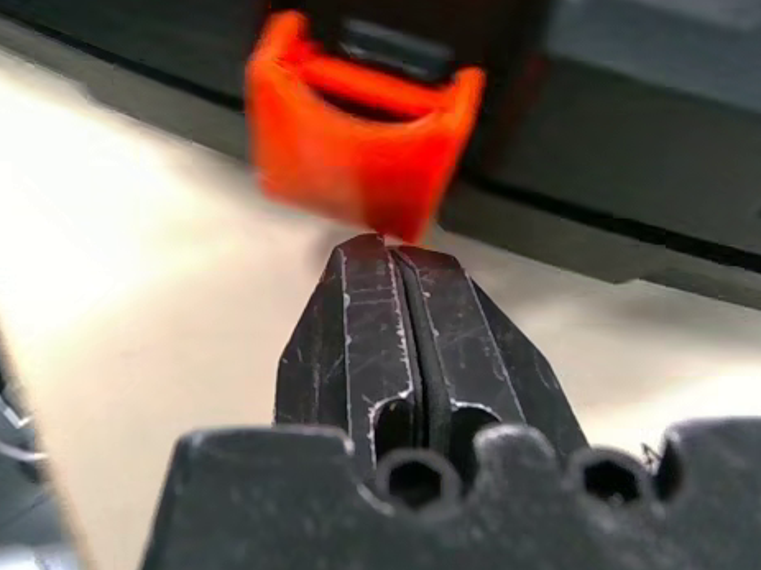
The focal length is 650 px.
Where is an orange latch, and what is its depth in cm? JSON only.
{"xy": [377, 166], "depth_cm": 7.9}
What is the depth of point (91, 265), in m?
0.13
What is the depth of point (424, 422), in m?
0.07
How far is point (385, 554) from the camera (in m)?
0.05
